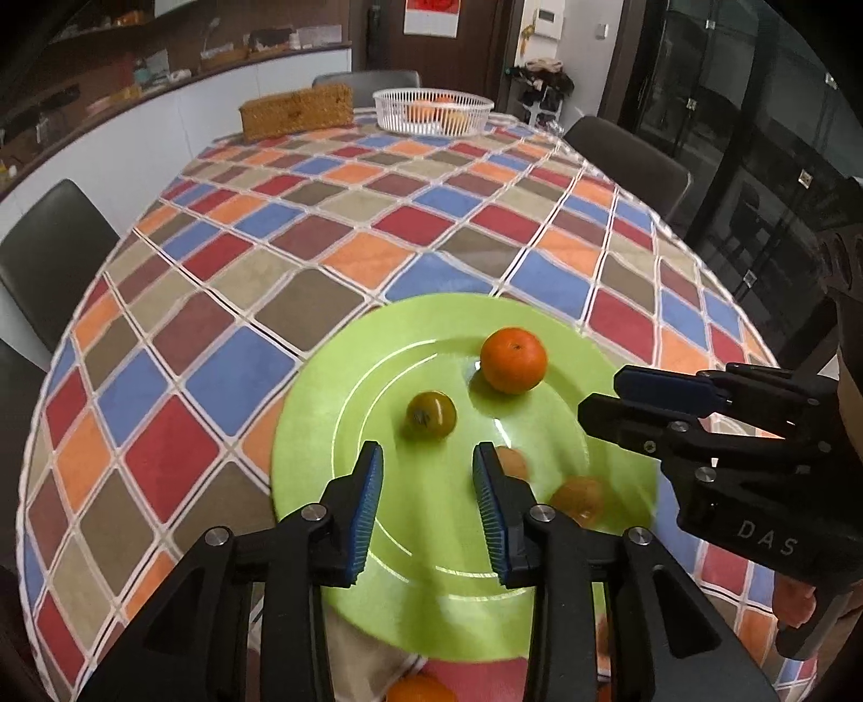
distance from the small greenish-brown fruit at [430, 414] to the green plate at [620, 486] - 11.9 cm
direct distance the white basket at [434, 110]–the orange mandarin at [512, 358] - 58.5 cm
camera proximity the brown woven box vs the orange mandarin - The orange mandarin
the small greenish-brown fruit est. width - 2.6 cm
